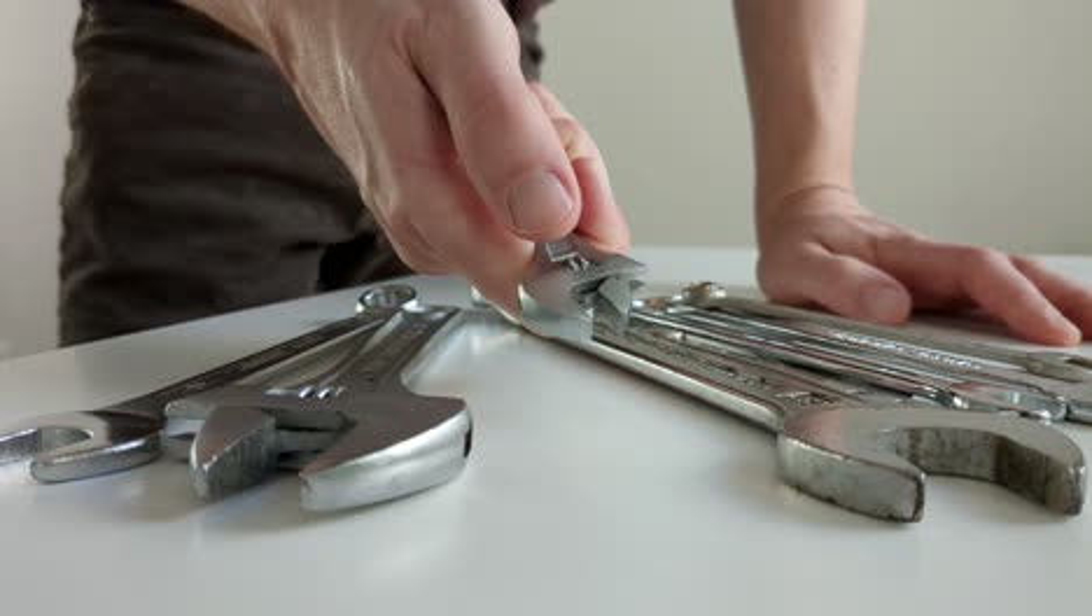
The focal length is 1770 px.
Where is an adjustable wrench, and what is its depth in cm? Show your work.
Pixel: (337, 423)
Edges: (190, 458), (460, 400)
Apparent size = sqrt((460 - 190)**2 + (458 - 400)**2) = 276 px
True size ~ 5.6 cm
Depth = focal length * true size / apparent size = 1770 * 5.6 / 276 = 35.9 cm
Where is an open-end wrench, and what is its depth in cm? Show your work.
Pixel: (855, 430)
Edges: (565, 341), (1083, 495)
Apparent size = sqrt((1083 - 565)**2 + (495 - 341)**2) = 540 px
True size ~ 11.0 cm
Depth = focal length * true size / apparent size = 1770 * 11.0 / 540 = 36.1 cm
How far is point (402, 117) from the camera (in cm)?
38.7
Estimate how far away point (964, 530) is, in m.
0.34
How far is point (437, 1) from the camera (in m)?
0.38
